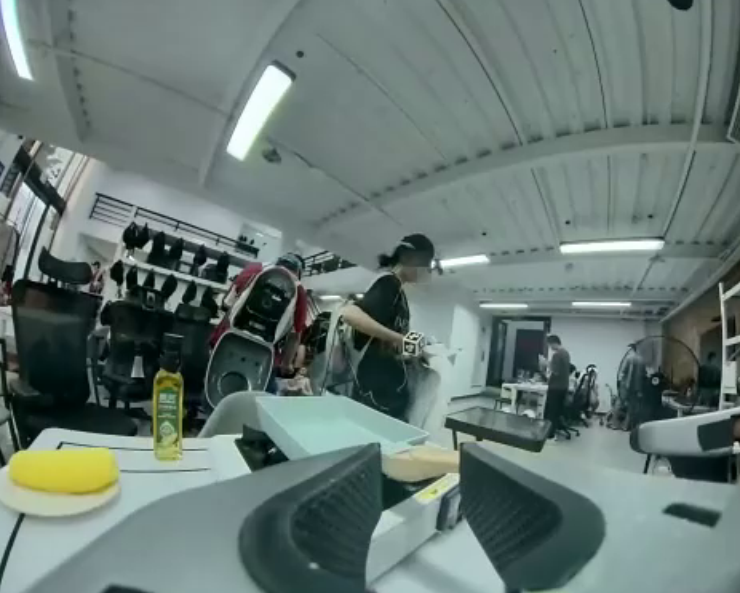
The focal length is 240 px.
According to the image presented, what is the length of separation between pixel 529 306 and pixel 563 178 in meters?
3.20

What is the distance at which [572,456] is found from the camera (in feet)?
5.91

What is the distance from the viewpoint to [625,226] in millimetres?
1844

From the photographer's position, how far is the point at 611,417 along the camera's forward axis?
2913 millimetres

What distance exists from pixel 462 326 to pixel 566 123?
389.1 centimetres

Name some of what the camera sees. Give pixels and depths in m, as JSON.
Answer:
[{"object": "pan", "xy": [322, 427], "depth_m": 0.314}]

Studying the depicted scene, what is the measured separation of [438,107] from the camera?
5.254ft

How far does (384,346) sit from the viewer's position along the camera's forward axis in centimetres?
102.5

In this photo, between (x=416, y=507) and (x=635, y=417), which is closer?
(x=416, y=507)

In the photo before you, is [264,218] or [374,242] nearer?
[264,218]

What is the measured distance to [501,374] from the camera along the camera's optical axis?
4.25 meters

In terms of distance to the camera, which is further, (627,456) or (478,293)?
(478,293)

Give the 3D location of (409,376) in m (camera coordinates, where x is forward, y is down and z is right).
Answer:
(1.026, 0.356, 0.172)

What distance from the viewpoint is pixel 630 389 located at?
8.401 ft

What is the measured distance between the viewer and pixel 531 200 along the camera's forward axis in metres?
2.21

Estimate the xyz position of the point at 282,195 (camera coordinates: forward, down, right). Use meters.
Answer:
(3.282, -1.390, -1.230)

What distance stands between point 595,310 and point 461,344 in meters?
2.99

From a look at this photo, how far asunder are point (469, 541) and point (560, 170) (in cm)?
263.8
